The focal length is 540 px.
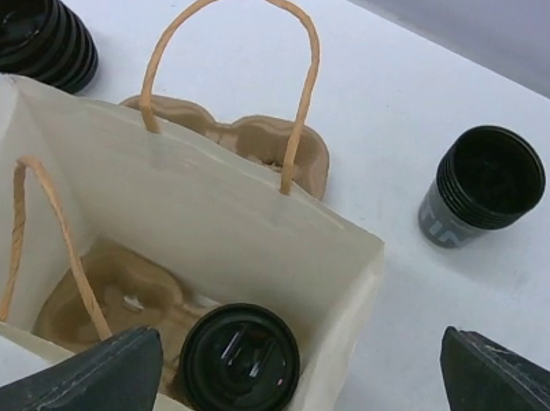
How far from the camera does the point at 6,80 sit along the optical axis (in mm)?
286

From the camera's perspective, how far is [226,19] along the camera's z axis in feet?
2.152

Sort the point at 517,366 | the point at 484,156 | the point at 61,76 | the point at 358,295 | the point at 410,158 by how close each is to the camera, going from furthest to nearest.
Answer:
the point at 410,158 > the point at 61,76 > the point at 484,156 > the point at 358,295 > the point at 517,366

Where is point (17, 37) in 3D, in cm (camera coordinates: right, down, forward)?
(-24.0, -15.6, 52.4)

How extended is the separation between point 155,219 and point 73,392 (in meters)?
0.293

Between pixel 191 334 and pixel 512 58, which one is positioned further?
pixel 512 58

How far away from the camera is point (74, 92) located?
58.6cm

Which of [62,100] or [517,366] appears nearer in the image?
[517,366]

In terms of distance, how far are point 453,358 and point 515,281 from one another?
1.546ft

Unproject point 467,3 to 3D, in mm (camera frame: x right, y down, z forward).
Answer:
(229, -241, 645)

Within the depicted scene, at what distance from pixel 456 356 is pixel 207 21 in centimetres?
59.5

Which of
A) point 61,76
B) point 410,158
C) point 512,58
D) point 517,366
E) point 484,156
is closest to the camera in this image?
point 517,366

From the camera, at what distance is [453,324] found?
0.525 meters

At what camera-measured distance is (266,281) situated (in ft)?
1.285

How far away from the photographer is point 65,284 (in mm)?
460

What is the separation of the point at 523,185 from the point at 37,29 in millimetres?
464

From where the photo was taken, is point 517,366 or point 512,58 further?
point 512,58

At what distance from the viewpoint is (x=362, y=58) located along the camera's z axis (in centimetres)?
65.0

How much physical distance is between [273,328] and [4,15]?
401 millimetres

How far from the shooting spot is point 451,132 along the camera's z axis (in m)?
0.619

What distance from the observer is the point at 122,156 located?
0.326 meters

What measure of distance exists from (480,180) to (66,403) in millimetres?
475

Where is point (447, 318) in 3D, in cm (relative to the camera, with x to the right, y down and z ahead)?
(17.3, 11.3, 52.7)
